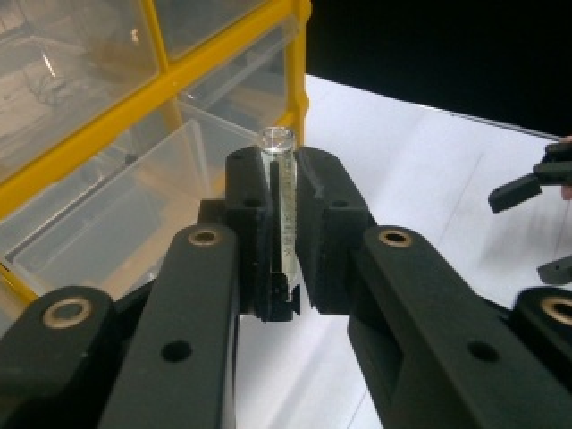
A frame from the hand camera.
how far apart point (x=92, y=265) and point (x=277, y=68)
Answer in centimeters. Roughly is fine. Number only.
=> 20
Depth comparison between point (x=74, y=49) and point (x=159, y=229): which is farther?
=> point (x=159, y=229)
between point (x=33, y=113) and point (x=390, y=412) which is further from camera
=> point (x=33, y=113)
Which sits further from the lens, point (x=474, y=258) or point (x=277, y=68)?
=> point (x=474, y=258)
